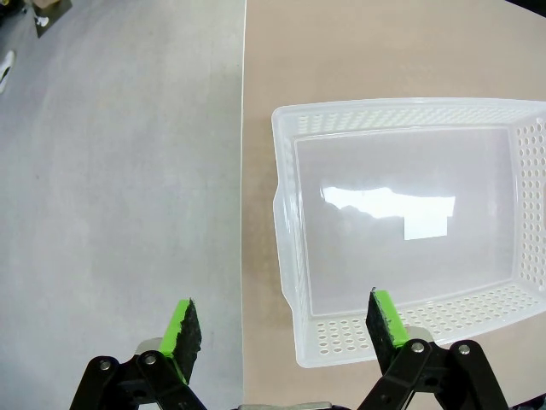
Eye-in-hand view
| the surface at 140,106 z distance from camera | 45.6 inches. |
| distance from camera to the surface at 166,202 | 46.3 inches. |
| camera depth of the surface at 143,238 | 47.1 inches. |
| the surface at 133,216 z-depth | 46.9 inches. |
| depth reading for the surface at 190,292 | 47.2 inches. |
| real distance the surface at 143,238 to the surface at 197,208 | 10.7 inches. |
